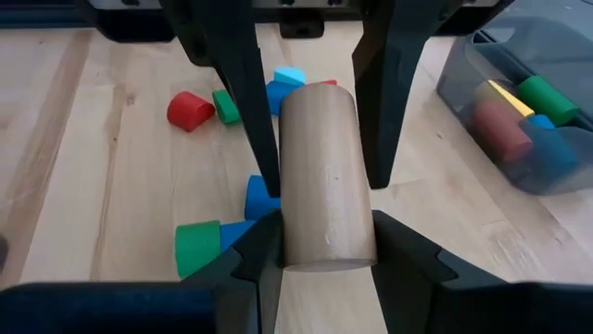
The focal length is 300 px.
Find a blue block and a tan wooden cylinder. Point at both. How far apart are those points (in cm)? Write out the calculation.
Blue block: pixel (260, 204), depth ≈ 23.0 cm
Tan wooden cylinder: pixel (326, 202), depth ≈ 8.8 cm
Difference in the image plane ≈ 4.1 cm
Depth difference = 23.0 − 8.8 = 14.2 cm
Straight-line distance = √(difference in the image plane² + depth difference²) = √(4.1² + 14.2²) = 14.8 cm
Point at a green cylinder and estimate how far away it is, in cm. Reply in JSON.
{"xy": [538, 94], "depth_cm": 34.9}
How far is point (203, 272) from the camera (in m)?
0.063
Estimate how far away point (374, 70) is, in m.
0.116
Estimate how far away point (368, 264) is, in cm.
9.3
